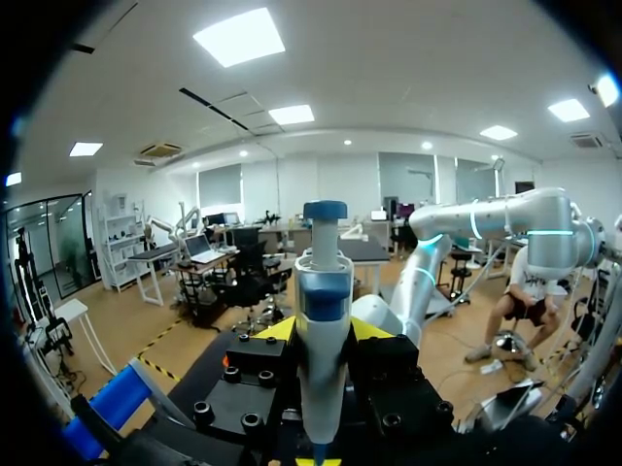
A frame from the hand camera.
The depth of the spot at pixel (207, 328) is 1.91m.
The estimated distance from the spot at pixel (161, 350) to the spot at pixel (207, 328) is 0.63m.
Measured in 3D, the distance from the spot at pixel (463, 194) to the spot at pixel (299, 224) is 4.57m.
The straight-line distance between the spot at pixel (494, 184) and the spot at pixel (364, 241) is 5.43m.
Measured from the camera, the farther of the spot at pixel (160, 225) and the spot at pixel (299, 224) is the spot at pixel (299, 224).
